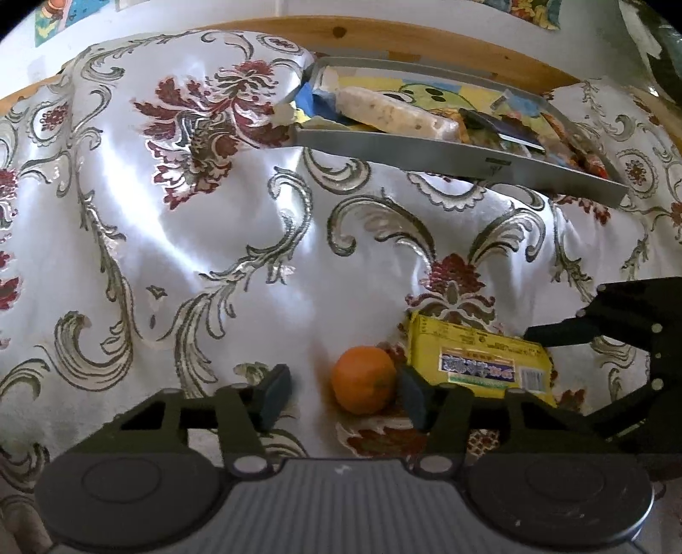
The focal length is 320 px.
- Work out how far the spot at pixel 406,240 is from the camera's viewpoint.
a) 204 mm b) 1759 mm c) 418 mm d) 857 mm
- a
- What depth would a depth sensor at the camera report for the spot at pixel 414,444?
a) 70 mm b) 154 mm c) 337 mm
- b
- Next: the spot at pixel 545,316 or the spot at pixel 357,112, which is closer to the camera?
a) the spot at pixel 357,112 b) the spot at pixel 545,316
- b
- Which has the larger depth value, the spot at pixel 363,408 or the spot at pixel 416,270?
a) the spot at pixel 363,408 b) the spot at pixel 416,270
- b
